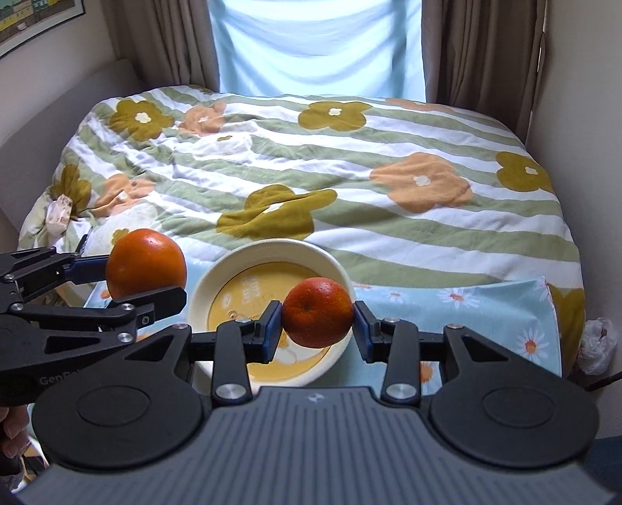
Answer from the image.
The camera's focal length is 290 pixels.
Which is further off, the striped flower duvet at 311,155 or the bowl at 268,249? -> That would be the striped flower duvet.
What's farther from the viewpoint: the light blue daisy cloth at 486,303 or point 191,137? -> My answer is point 191,137.
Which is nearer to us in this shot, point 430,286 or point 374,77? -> Point 430,286 is closest.
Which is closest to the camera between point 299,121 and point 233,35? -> That's point 299,121.
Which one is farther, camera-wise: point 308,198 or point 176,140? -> Point 176,140 is deeper.
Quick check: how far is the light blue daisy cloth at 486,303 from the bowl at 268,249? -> Roughly 30.2 cm in a straight line.
